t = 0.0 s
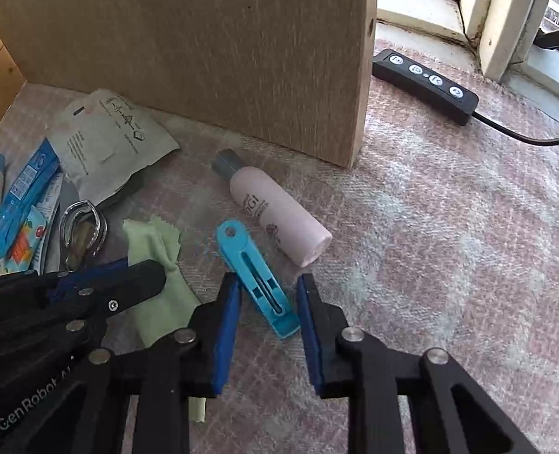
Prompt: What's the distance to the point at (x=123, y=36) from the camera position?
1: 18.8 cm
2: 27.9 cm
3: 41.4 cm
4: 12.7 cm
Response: 4

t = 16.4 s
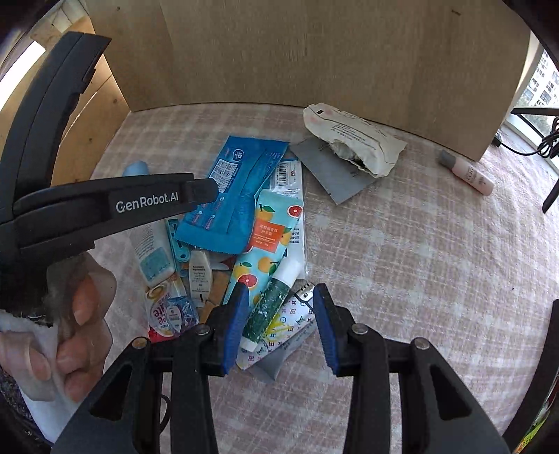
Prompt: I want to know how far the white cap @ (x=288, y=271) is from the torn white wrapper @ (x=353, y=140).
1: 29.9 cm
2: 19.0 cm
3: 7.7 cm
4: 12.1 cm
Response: 4

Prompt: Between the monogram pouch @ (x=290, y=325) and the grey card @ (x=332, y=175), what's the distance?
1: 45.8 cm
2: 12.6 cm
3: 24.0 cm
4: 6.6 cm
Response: 2

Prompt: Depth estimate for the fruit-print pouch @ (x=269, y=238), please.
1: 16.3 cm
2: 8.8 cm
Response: 1

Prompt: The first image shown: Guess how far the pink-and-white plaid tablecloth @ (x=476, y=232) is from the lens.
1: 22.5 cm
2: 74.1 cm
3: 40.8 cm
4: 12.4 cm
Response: 4

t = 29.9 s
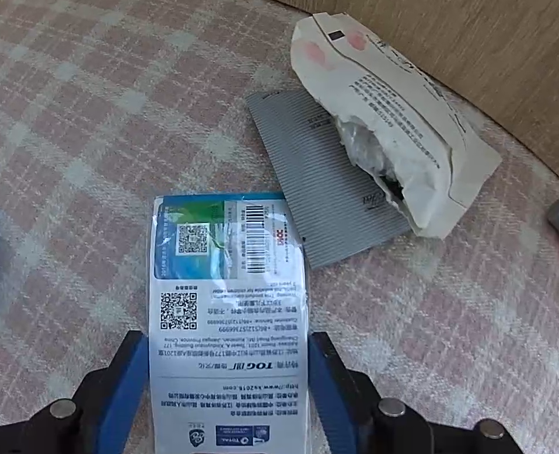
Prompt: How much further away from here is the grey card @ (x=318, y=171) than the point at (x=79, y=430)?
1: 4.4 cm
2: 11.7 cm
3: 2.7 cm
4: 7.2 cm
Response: 4

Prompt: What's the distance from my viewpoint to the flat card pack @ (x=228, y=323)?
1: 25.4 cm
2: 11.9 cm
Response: 2

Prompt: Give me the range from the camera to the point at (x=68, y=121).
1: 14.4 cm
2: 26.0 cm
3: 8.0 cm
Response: 1

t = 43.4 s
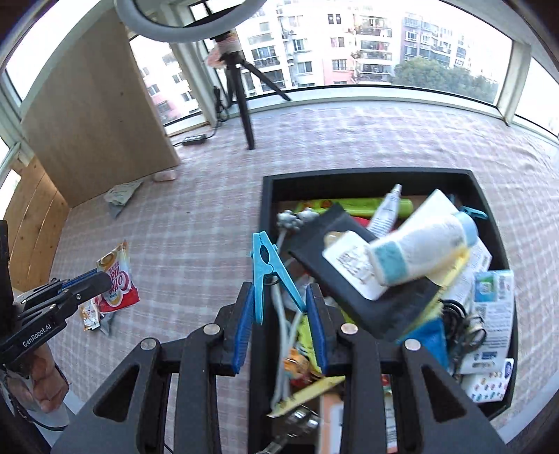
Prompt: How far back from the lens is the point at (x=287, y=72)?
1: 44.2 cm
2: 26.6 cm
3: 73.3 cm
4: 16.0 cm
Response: 1

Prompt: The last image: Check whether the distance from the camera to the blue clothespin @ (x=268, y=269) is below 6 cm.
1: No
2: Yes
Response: 1

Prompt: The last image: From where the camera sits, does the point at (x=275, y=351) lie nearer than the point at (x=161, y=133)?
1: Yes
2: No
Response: 1

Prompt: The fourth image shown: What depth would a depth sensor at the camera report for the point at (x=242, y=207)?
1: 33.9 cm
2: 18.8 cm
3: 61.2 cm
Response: 1

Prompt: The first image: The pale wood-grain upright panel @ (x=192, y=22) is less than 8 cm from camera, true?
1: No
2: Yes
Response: 1

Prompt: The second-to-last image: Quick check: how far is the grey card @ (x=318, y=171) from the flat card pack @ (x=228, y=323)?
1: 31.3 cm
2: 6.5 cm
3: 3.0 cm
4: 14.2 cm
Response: 2

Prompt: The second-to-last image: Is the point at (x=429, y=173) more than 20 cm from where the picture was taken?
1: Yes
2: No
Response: 2

